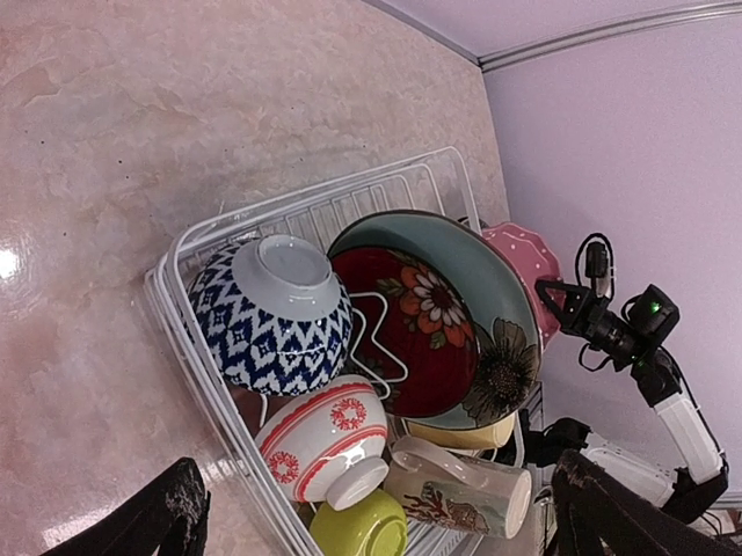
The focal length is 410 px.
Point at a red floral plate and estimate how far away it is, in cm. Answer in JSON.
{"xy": [426, 329], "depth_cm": 29.0}
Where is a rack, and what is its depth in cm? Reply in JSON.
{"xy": [431, 180], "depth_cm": 54.5}
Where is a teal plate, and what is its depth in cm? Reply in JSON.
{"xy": [490, 289], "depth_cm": 25.7}
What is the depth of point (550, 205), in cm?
79.4
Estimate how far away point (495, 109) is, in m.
0.83
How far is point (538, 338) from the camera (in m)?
0.25
